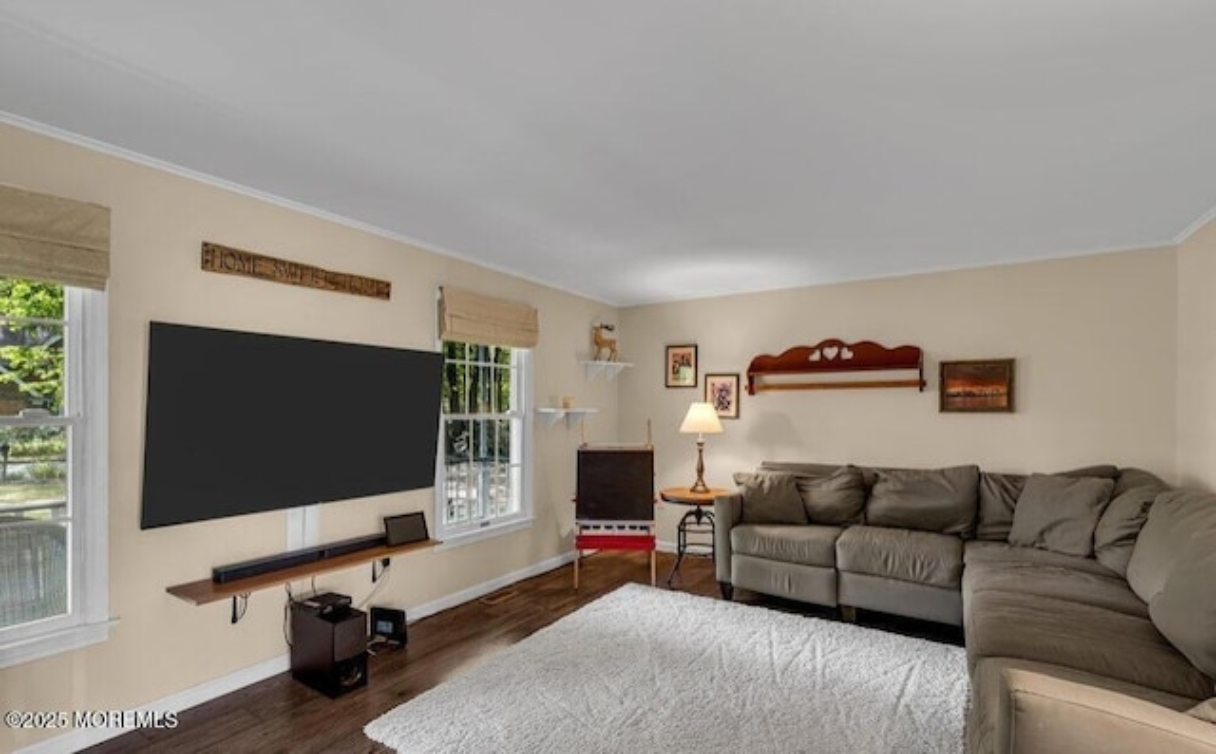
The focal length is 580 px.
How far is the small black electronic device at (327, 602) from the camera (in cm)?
298.6
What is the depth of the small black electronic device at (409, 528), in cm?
345.6
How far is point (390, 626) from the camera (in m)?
3.285
